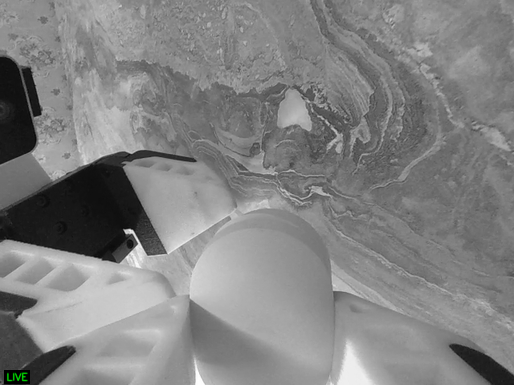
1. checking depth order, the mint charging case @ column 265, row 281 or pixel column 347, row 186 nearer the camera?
mint charging case @ column 265, row 281
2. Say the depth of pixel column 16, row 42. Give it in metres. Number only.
0.499
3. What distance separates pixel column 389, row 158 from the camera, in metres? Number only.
0.109
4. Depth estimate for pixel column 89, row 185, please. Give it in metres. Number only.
0.168
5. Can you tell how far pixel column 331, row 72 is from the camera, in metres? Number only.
0.121
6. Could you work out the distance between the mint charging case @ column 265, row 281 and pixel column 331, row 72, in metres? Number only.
0.085
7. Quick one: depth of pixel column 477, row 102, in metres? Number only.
0.086
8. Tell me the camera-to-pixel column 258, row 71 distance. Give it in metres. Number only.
0.152
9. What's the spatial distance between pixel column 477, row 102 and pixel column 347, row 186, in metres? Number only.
0.052
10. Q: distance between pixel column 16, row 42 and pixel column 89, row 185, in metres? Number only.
0.504
